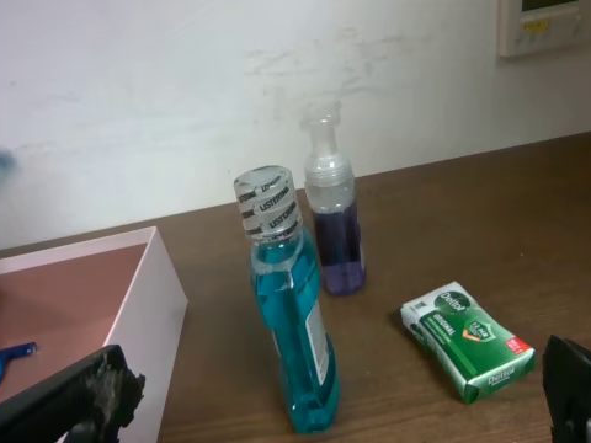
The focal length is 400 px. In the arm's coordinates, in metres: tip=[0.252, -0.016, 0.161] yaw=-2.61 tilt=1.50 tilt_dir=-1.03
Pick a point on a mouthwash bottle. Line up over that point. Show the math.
Mouthwash bottle: pixel (286, 276)
Where the gripper would land: below the image
Gap right in the image ≈ -0.026 m
Gap up in the image ≈ 0.106 m
Image right, in the arm's axes = (cos(yaw), sin(yaw)) = (cos(-2.61), sin(-2.61)) = (-0.862, -0.507)
Image up, in the arm's axes = (-sin(yaw), cos(yaw)) = (0.507, -0.862)
Move = gap right * image right + gap up * image up = -0.026 * (-0.862, -0.507) + 0.106 * (0.507, -0.862) = (0.076, -0.078) m
Goal = tip + move = (0.252, -0.016) + (0.076, -0.078) = (0.328, -0.094) m
Distance to move = sqrt(0.076^2 + (-0.078)^2) = 0.109 m
Already lined up (within 0.02 m)? 0.109 >= 0.02, so no
